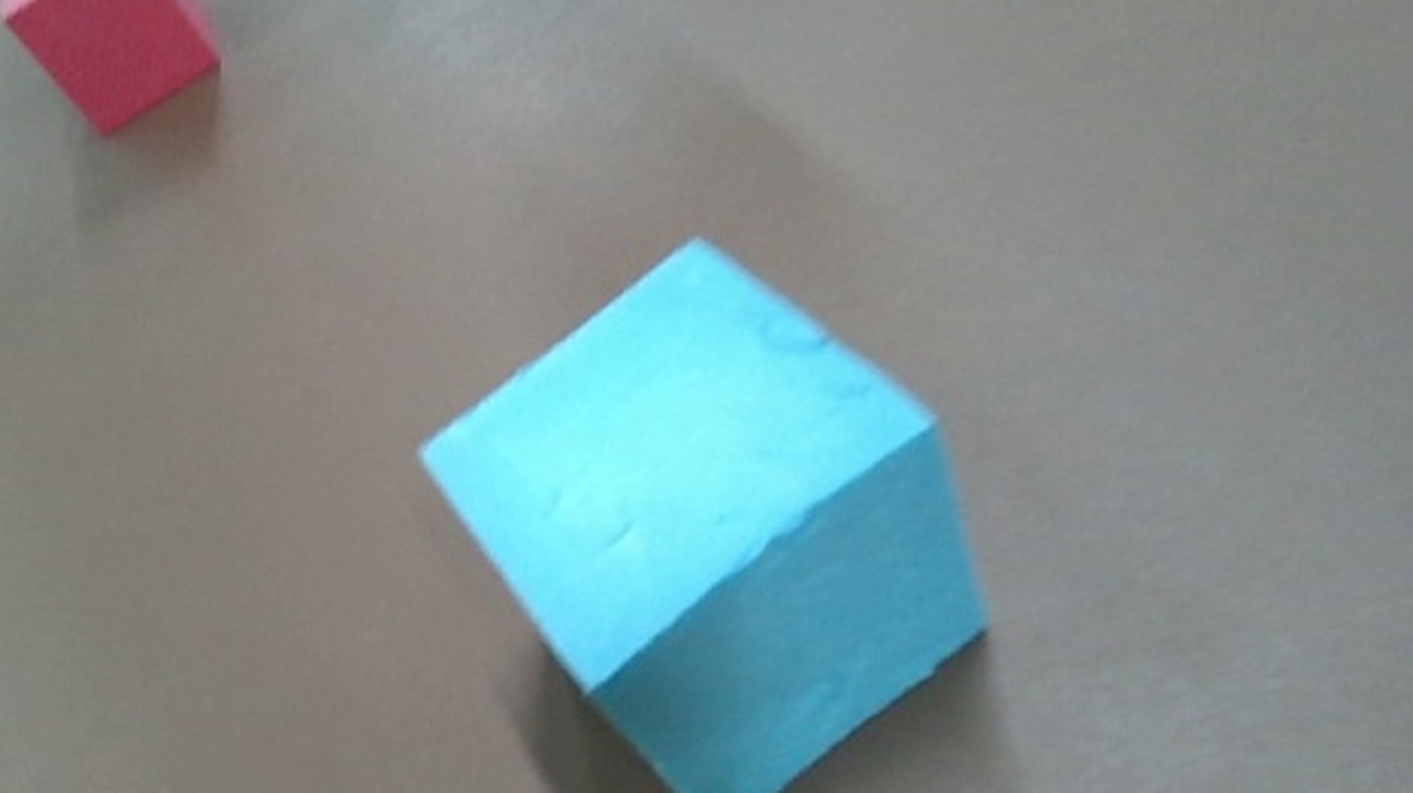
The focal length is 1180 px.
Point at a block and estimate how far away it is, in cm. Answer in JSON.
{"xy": [703, 494], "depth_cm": 16.8}
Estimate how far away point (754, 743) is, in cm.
18.4
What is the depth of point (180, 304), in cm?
37.2
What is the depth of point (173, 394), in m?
0.343
